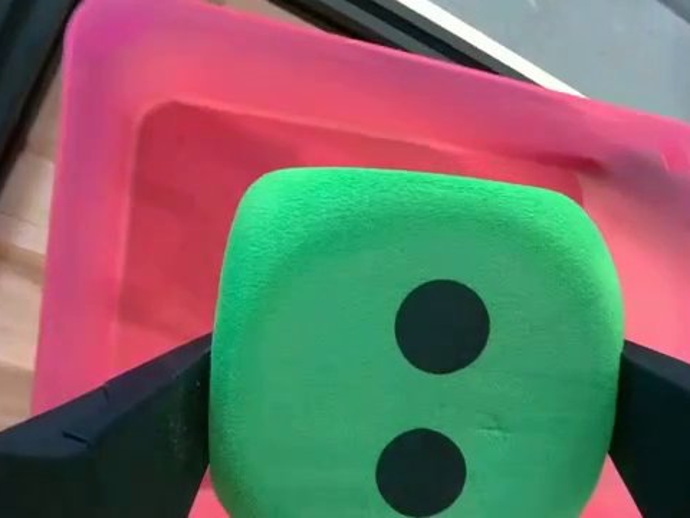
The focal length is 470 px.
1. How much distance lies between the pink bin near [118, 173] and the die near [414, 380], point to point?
approx 16.5 centimetres
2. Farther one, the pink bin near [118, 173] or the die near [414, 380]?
Probably the pink bin.
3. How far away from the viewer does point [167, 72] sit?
Somewhere near 18.9 centimetres.
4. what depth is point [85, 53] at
The camera is 13.9 centimetres from point [85, 53].
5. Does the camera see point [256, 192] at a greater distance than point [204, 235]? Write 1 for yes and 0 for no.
0
